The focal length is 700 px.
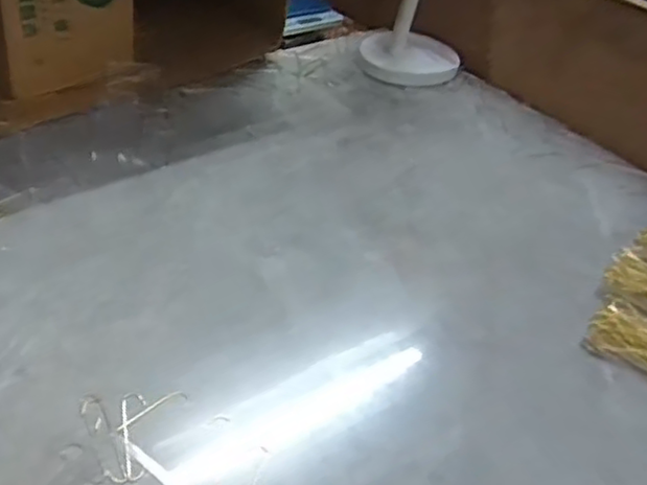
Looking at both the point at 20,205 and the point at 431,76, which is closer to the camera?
the point at 20,205

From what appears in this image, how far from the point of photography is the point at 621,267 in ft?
2.048

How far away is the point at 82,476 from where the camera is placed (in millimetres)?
390

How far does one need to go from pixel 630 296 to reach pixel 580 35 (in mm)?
381

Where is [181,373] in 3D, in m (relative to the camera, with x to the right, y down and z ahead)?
(-0.097, 0.089, 0.462)

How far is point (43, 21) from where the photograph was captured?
0.660 m

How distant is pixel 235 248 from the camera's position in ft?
1.885

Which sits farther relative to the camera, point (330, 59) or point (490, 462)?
point (330, 59)

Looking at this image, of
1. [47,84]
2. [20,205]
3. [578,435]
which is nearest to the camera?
[578,435]

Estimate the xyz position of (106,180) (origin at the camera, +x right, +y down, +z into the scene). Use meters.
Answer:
(-0.200, -0.057, 0.614)

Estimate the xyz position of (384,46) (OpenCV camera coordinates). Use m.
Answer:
(0.072, -0.253, 0.924)

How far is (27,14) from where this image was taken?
25.37 inches

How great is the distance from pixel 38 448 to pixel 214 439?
0.108m

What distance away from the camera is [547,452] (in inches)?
19.14

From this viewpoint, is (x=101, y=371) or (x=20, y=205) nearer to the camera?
(x=101, y=371)

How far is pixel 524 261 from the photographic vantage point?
65.1 cm

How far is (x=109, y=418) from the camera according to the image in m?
0.424

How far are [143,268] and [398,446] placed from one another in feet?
0.760

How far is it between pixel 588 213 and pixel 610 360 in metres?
0.206

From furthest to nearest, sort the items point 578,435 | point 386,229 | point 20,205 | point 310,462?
point 386,229 > point 20,205 > point 578,435 > point 310,462

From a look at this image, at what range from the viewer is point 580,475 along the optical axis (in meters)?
0.481

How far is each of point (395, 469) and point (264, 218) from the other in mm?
248

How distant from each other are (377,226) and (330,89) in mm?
271
